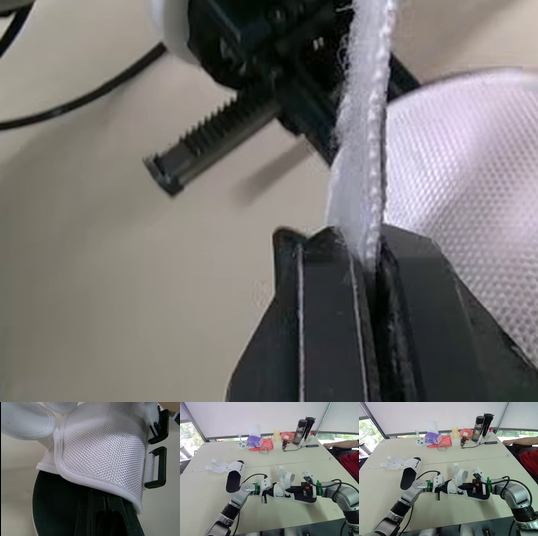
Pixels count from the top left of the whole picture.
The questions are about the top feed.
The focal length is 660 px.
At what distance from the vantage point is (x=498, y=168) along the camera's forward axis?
123mm

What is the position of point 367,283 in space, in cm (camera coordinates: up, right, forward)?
(-1.0, 1.3, 8.3)

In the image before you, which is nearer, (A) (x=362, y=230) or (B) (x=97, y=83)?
(A) (x=362, y=230)

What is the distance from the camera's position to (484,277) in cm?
10.5

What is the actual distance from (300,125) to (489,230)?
8.7cm

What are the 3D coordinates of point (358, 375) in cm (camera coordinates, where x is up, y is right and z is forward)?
(-1.7, 0.9, 6.4)

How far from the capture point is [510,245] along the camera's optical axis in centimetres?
10.8

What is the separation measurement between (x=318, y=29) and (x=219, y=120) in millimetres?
47

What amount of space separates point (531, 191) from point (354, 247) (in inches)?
1.85

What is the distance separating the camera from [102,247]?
294mm

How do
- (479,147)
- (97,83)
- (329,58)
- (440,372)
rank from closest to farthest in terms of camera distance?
(440,372)
(479,147)
(329,58)
(97,83)

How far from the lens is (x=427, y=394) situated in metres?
0.062

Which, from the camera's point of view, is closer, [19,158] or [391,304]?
[391,304]

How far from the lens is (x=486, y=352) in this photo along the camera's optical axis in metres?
0.067

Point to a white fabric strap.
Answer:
[385, 16]

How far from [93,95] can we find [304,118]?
197 millimetres

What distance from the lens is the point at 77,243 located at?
0.304m

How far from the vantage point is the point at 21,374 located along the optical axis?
27.8 cm
